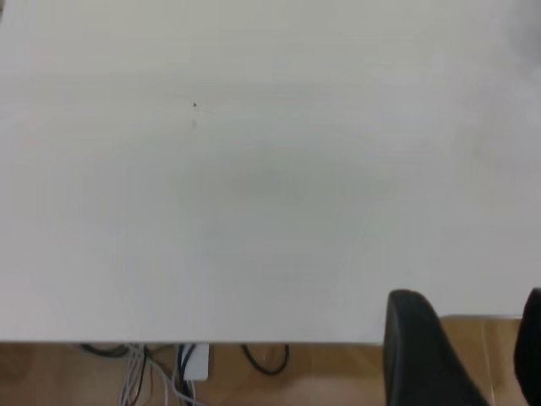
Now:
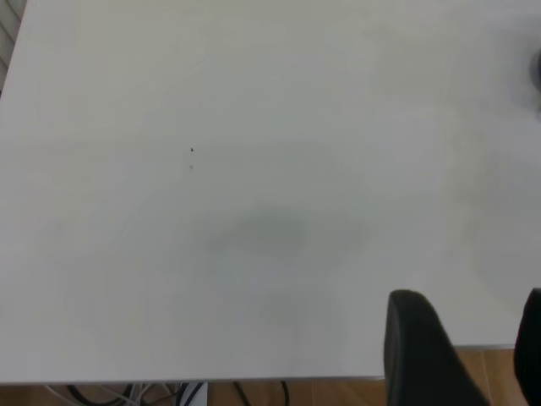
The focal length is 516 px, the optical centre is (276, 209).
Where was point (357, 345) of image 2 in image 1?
[359, 312]
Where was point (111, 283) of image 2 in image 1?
[110, 243]
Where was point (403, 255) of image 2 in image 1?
[411, 221]
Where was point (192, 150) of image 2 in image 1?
[194, 104]
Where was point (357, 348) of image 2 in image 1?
[360, 314]
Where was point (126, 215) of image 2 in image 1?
[125, 172]
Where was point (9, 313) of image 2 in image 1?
[7, 270]
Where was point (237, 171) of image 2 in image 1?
[241, 129]
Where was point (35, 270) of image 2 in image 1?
[32, 227]
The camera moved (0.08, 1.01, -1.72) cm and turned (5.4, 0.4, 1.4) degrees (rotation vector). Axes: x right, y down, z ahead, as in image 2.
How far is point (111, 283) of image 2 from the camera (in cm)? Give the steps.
In image 1: (110, 243)
Lens distortion: small
With the camera's turn undone = (110, 243) rotated by (-5.4, -0.4, -1.4) degrees = (106, 297)
Parallax in y = 297 − 283 = 14 px
Pixels from centre = 297 − 209 = 88 px
Depth = (focal length × move down − pixels from centre × move ahead) ÷ parallax = (516 × 1.01 − 88 × (-1.72)) ÷ 14 = (521.16 − (-151.36)) ÷ 14 = 672.52 ÷ 14 = 48.0 cm
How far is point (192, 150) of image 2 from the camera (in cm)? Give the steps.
In image 1: (194, 104)
Lens distortion: small
With the camera's turn undone = (194, 104) rotated by (-5.4, -0.4, -1.4) degrees = (190, 156)
Parallax in y = 156 − 150 = 6 px, too small to triangulate
Depth by eye ≈ 54.6 cm
